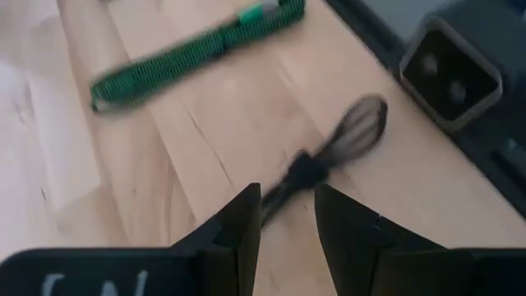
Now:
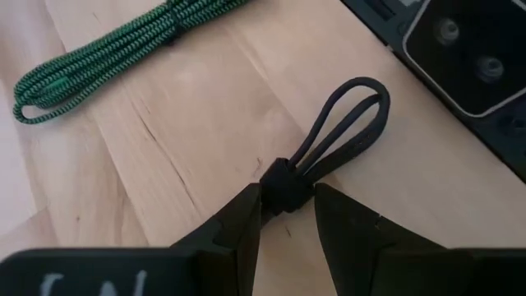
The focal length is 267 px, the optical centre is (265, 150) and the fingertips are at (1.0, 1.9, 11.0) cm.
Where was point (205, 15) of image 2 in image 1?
[247, 37]
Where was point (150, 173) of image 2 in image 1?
[196, 157]
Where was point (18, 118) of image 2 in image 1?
[92, 109]
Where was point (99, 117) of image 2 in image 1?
[155, 112]
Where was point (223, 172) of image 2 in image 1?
[256, 160]
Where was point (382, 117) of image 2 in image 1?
[382, 123]
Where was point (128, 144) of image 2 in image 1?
[178, 134]
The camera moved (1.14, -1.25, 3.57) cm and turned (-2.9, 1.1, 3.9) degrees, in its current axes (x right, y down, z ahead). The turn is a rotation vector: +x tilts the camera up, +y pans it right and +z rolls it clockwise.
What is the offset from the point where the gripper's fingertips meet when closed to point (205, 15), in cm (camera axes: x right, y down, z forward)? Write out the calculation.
Same point in image 1: (247, 37)
Lens distortion: small
Without the rotation = (247, 37) rotated by (2.9, -1.1, -3.9) degrees = (233, 22)
Shift in x = 233 - 205 = 28 px
Pixels from centre = 233 - 265 = -32 px
Depth = (focal length * move right - pixels from centre * move ahead) / shift = (267 * 1.14 - (-32) * 3.57) / 28 = (304.38 - (-114.24)) / 28 = 418.62 / 28 = 15.0 cm
Right of the camera = (x - centre x) * depth / focal length = (205 - 265) * 15.0 / 267 = -3.4 cm
Down from the camera = (y - centre y) * depth / focal length = (15 - 150) * 15.0 / 267 = -7.6 cm
Offset = (right, down, depth) - fingertips = (-3.4, -7.6, 15.0) - (1.0, 1.9, 11.0) = (-4.4, -9.5, 4.0) cm
If I closed now, would that point be between the fingertips? no
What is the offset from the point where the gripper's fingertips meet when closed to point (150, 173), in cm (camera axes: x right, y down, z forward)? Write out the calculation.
Same point in image 1: (196, 157)
Lens distortion: small
Without the rotation = (196, 157) rotated by (2.9, -1.1, -3.9) degrees = (191, 148)
Shift in x = 191 - 150 = 41 px
Pixels from centre = 191 - 265 = -74 px
Depth = (focal length * move right - pixels from centre * move ahead) / shift = (267 * 1.14 - (-74) * 3.57) / 41 = (304.38 - (-264.18)) / 41 = 568.56 / 41 = 13.9 cm
Right of the camera = (x - centre x) * depth / focal length = (150 - 265) * 13.9 / 267 = -6.0 cm
Down from the camera = (y - centre y) * depth / focal length = (173 - 150) * 13.9 / 267 = 1.2 cm
Offset = (right, down, depth) - fingertips = (-6.0, 1.2, 13.9) - (1.0, 1.9, 11.0) = (-7.0, -0.7, 2.9) cm
If I closed now, would that point be between the fingertips? no
